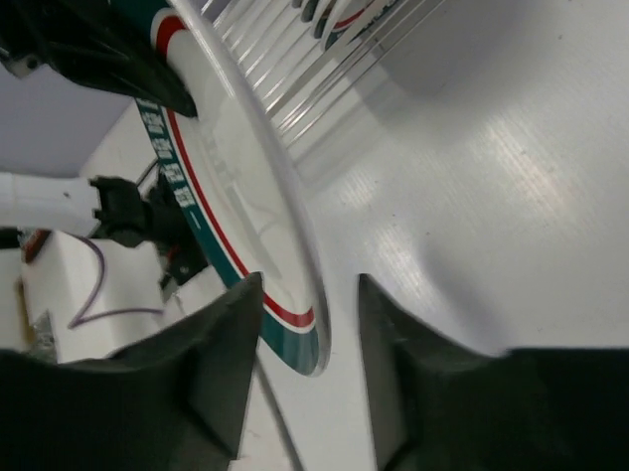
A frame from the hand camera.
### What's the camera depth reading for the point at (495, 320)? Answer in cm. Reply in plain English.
Approximately 36.8cm.

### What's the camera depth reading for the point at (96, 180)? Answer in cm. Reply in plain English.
Approximately 52.6cm.

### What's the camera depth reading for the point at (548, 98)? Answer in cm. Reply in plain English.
Approximately 36.1cm.

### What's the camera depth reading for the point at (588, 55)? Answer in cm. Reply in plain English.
Approximately 34.5cm.

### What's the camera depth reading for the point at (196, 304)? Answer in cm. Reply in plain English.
Approximately 60.6cm.

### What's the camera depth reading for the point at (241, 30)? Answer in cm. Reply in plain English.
Approximately 61.2cm.

